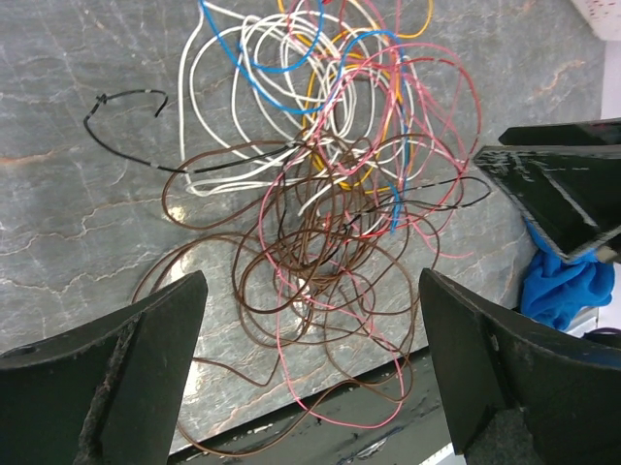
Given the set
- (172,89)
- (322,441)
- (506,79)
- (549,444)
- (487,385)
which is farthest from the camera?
(506,79)

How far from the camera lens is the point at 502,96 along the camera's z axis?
42.7cm

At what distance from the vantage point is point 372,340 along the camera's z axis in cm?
33.5

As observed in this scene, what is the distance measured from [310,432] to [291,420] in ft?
0.076

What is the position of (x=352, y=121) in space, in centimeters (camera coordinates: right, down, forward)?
(2.9, -8.8, 29.8)

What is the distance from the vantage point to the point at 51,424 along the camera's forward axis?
6.3 centimetres

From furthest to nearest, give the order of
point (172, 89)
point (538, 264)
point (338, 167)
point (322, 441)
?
point (538, 264), point (322, 441), point (338, 167), point (172, 89)

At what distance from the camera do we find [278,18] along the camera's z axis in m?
0.251

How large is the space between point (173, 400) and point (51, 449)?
0.167 ft

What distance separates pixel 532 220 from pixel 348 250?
0.132m

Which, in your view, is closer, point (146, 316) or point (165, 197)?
point (146, 316)

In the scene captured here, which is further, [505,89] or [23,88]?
[505,89]

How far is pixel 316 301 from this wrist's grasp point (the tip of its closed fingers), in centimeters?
14.1

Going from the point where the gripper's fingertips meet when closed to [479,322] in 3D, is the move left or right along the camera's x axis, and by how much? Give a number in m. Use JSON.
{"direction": "right", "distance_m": 0.043}

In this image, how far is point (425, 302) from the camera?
140mm

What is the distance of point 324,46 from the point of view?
0.895 feet

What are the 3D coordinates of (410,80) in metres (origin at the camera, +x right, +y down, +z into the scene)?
(0.084, -0.135, 0.334)

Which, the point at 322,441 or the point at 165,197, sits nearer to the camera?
the point at 165,197

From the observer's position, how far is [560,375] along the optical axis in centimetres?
6.4

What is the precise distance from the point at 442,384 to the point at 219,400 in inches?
7.03

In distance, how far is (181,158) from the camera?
0.223 m

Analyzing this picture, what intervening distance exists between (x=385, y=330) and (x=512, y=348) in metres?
0.274

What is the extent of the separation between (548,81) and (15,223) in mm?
581

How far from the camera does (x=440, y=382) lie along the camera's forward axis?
126mm

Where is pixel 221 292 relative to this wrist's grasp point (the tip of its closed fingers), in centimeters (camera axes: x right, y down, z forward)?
(-5.9, 1.9, 9.7)

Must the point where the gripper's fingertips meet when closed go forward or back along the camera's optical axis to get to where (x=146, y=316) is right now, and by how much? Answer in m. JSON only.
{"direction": "back", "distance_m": 0.051}

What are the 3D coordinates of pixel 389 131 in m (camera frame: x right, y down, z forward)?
(0.063, -0.088, 0.323)
